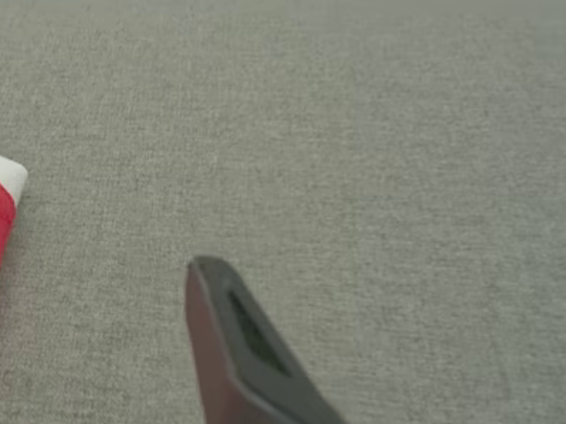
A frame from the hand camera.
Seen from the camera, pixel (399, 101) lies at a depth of 0.29 metres.
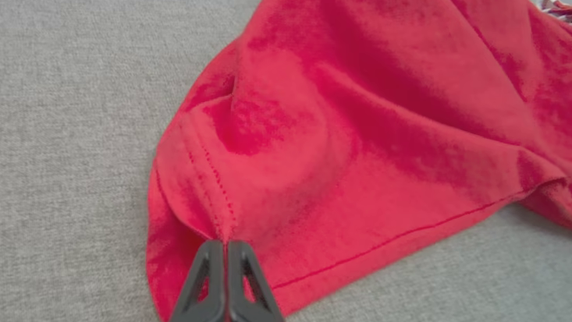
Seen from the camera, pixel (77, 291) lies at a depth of 0.10 metres.
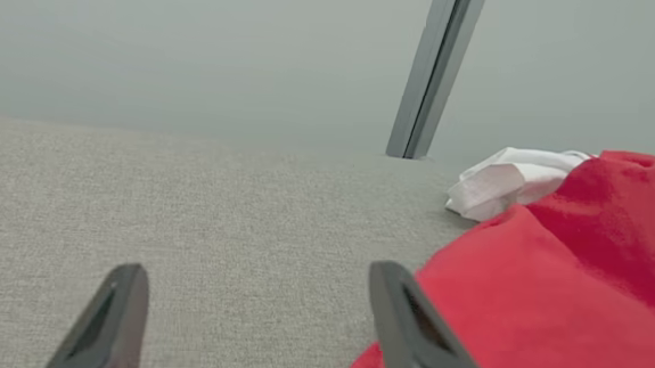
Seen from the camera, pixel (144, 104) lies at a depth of 0.70 metres.
